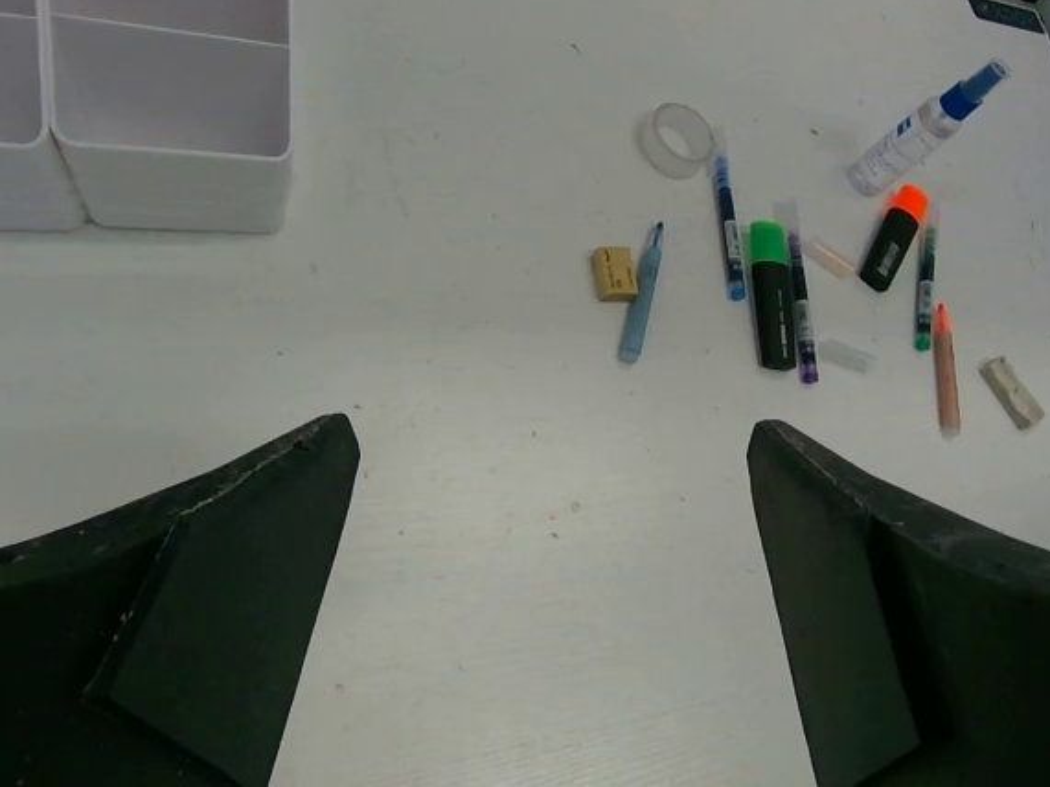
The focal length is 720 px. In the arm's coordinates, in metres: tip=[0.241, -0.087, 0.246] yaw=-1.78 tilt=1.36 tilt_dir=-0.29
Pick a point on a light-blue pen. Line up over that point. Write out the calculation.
Light-blue pen: pixel (651, 258)
Spot straight below the gripper: (383, 585)
Offset right in the picture ≈ 0.141 m
Offset up in the picture ≈ 0.207 m
Picture right, in the arm's axes = (cos(yaw), sin(yaw)) = (cos(-1.78), sin(-1.78)) = (-0.208, -0.978)
Picture up, in the arm's axes = (-sin(yaw), cos(yaw)) = (0.978, -0.208)
Move = offset right × picture right + offset up × picture up = 0.141 × (-0.208, -0.978) + 0.207 × (0.978, -0.208) = (0.173, -0.181) m
New position = tip + move = (0.241, -0.087) + (0.173, -0.181) = (0.414, -0.268) m
Length of the move = √(0.173² + (-0.181)²) = 0.250 m
Lined up to begin with (within 0.02 m)? 0.250 ≥ 0.02, so no
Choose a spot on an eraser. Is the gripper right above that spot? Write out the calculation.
Eraser: pixel (615, 276)
Spot straight below the gripper: (383, 585)
Offset right in the picture ≈ 0.114 m
Offset up in the picture ≈ 0.186 m
Picture right, in the arm's axes = (cos(yaw), sin(yaw)) = (cos(-1.78), sin(-1.78)) = (-0.208, -0.978)
Picture up, in the arm's axes = (-sin(yaw), cos(yaw)) = (0.978, -0.208)
Move = offset right × picture right + offset up × picture up = 0.114 × (-0.208, -0.978) + 0.186 × (0.978, -0.208) = (0.158, -0.150) m
New position = tip + move = (0.241, -0.087) + (0.158, -0.150) = (0.399, -0.237) m
Length of the move = √(0.158² + (-0.150)²) = 0.218 m
Lined up (within 0.02 m)? 0.218 ≥ 0.02, so no
